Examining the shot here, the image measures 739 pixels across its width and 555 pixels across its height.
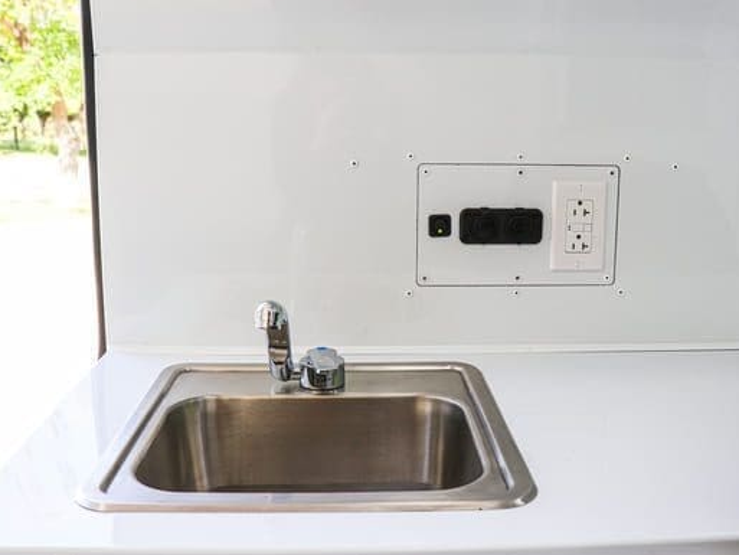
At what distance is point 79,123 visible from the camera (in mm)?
9126

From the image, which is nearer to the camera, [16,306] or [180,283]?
[180,283]

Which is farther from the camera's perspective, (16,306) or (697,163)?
(16,306)

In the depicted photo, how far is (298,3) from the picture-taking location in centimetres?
127

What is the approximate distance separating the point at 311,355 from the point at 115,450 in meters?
0.34

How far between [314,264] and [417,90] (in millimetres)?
315

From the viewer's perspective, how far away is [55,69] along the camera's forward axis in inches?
313

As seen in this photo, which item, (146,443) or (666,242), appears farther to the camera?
(666,242)

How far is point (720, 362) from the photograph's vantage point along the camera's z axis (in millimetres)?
1347

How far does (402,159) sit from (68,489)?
2.34 feet

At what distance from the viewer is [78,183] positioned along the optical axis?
31.3 feet

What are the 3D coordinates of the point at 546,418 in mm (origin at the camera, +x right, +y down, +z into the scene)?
(229, 182, 1085)

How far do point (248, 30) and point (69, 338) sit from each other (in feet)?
13.3

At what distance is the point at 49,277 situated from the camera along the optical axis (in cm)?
655

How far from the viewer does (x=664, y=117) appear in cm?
134

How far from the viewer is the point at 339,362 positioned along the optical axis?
1188 millimetres

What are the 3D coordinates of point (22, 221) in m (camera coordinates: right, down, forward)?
(-3.68, -0.60, 8.75)

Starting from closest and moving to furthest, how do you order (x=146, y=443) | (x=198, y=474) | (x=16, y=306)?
(x=146, y=443), (x=198, y=474), (x=16, y=306)

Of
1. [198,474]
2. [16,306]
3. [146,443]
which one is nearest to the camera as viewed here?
[146,443]

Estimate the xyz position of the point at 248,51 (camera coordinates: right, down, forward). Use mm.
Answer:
(-185, -345, 1273)

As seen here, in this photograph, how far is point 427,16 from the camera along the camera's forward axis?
1279mm

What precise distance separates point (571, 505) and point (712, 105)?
2.59 ft

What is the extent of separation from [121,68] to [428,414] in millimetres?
697
